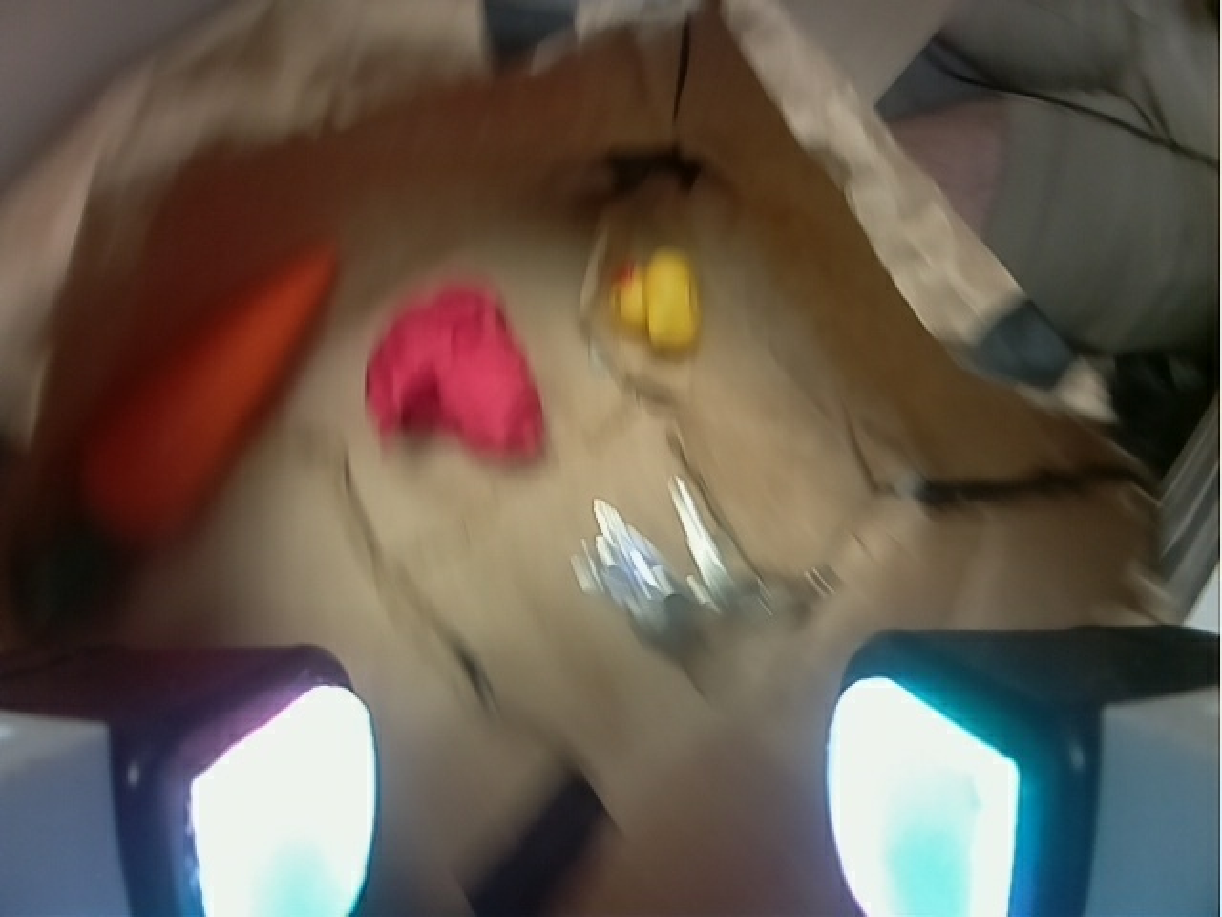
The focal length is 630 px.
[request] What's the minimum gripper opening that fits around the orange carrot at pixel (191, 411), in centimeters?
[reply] 3.1cm
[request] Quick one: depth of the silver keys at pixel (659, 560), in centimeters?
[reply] 21.7cm
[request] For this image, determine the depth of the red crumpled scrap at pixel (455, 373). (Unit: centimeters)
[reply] 17.7cm
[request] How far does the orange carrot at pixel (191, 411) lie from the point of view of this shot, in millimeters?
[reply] 175mm
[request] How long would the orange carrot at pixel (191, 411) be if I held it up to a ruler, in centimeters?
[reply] 10.3cm
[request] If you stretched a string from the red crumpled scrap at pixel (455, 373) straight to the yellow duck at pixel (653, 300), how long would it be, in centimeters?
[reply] 7.4cm
